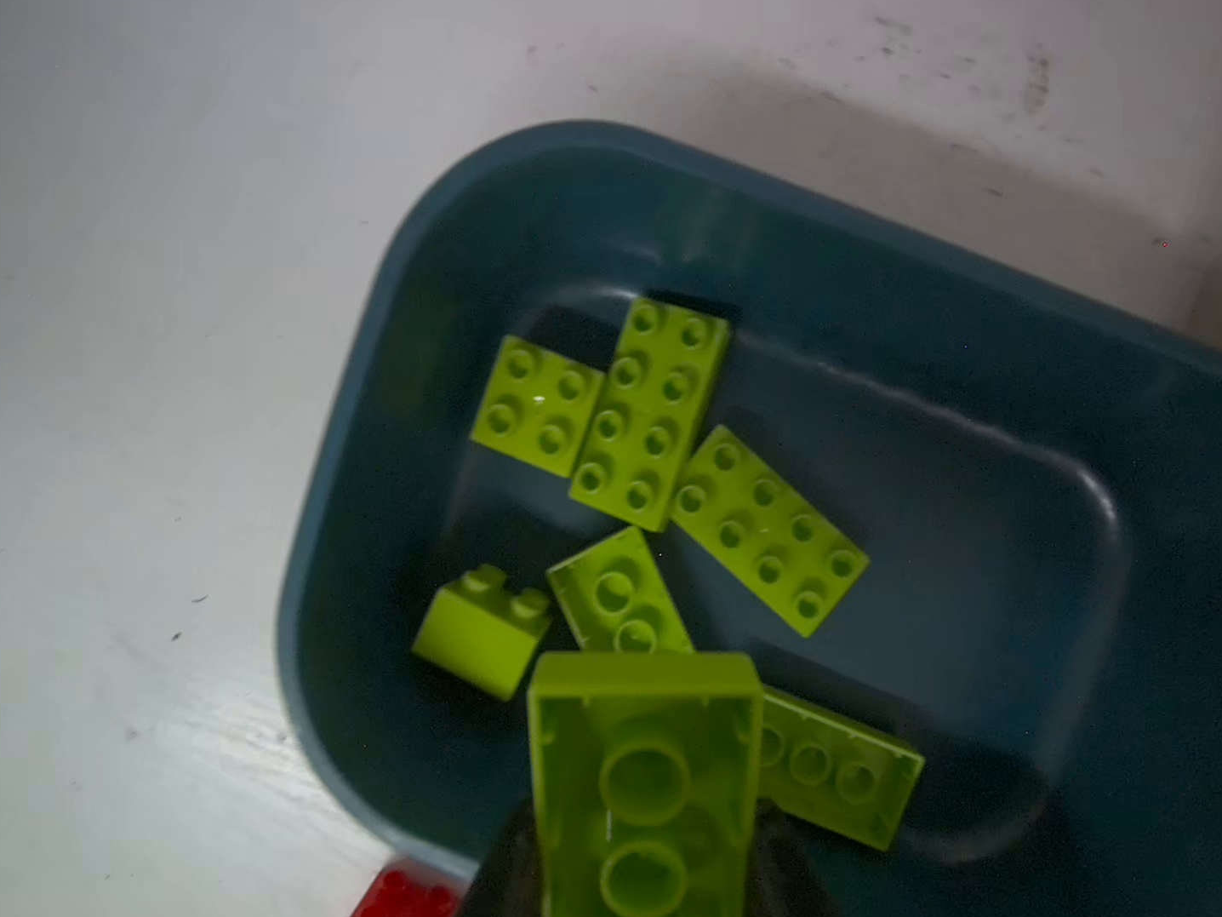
What's the minimum gripper opening that fits around the green brick at pixel (x=772, y=539) (m)? I'd estimate 0.031 meters.
How long is the green brick at pixel (x=772, y=539) physically (m)? My estimate is 0.063 meters.
